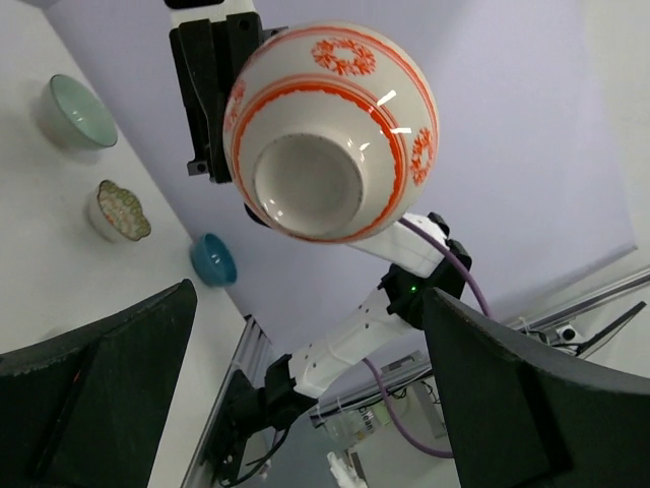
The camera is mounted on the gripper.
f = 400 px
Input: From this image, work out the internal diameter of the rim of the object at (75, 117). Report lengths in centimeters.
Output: 10
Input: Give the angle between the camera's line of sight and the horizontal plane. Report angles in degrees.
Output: 9
